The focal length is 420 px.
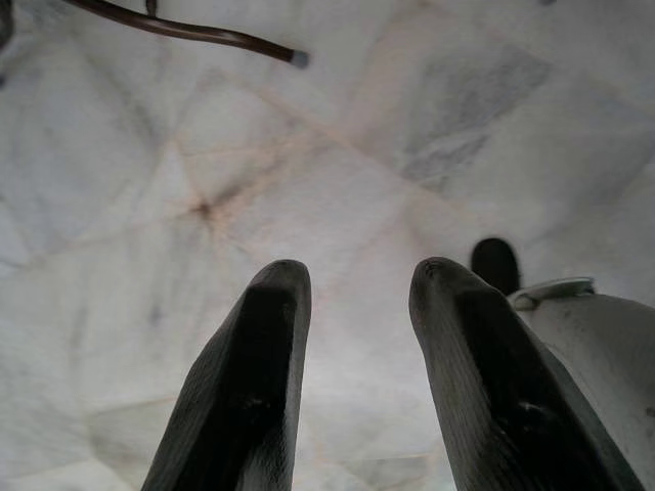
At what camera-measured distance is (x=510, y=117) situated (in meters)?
0.625

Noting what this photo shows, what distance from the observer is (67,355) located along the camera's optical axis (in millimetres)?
844

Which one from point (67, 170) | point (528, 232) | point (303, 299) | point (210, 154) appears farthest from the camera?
point (67, 170)

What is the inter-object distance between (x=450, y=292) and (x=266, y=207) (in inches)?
25.41

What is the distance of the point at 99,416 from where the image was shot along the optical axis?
835 mm

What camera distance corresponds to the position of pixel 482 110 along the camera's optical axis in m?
0.633

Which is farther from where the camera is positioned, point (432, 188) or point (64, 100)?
point (64, 100)

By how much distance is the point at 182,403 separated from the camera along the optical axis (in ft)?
0.208

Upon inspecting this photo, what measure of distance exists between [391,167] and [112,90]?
0.587m

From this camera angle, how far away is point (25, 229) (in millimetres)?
860

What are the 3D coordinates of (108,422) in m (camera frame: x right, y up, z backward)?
(-0.448, -0.358, -0.830)

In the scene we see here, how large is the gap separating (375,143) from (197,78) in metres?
0.350

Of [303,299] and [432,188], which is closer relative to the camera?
[303,299]

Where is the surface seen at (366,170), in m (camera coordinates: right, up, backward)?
(0.057, 0.121, -0.670)

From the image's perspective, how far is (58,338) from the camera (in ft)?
2.778

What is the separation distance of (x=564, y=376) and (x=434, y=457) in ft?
2.287

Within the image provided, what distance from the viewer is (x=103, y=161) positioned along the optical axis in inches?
32.15

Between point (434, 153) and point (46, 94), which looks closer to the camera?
point (434, 153)

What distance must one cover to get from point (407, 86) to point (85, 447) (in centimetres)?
93.5

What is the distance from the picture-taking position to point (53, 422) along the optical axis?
86.1 cm

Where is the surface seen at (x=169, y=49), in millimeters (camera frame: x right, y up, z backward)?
(-305, 368, -776)

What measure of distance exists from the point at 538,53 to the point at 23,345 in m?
1.110

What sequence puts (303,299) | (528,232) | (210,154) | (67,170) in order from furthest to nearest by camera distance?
(67,170) > (210,154) > (528,232) > (303,299)
